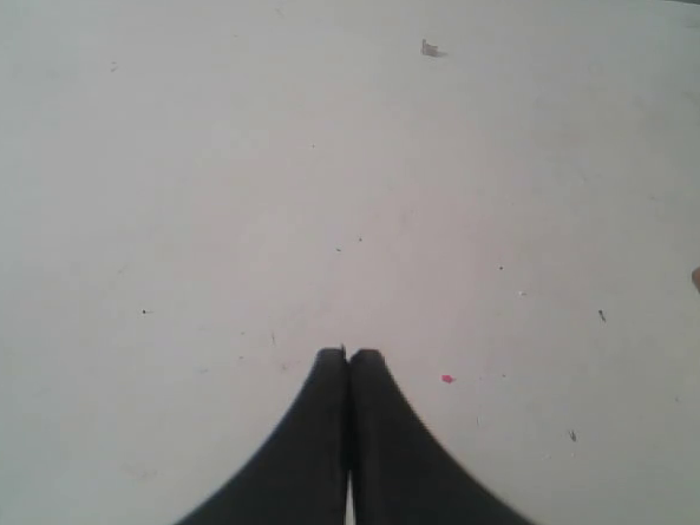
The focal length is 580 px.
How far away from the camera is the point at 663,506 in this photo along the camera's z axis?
24.0 cm

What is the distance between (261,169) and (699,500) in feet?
0.925

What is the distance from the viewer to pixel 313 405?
0.093 meters

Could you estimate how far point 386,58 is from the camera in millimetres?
494

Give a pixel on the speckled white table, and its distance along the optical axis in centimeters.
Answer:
[202,156], 37.5 centimeters

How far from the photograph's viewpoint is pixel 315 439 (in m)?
0.084

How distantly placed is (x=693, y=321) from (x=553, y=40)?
33.4 centimetres

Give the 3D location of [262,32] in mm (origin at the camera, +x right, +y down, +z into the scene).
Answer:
(-78, -205, 511)

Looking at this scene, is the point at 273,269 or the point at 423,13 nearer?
the point at 273,269

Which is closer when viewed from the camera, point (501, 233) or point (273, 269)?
point (273, 269)

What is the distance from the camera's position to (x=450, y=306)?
30.2 cm

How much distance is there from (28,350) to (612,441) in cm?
25.9

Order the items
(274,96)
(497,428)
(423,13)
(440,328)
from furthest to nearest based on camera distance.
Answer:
(423,13) > (274,96) > (440,328) > (497,428)

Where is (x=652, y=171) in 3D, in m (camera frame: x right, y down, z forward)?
(0.209, -0.063, 0.405)

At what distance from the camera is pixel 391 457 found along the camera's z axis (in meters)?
0.079

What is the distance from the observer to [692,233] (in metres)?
0.362

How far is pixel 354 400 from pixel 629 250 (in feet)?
0.984

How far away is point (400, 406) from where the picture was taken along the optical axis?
0.306 ft
